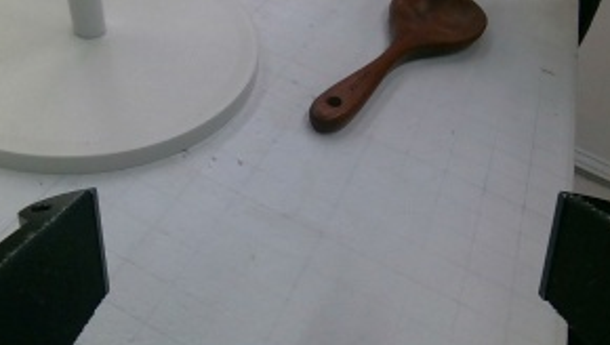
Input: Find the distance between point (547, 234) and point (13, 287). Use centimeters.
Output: ~26.3 cm.
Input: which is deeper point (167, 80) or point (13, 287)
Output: Point (167, 80).
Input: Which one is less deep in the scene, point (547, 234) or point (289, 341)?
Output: Point (289, 341).
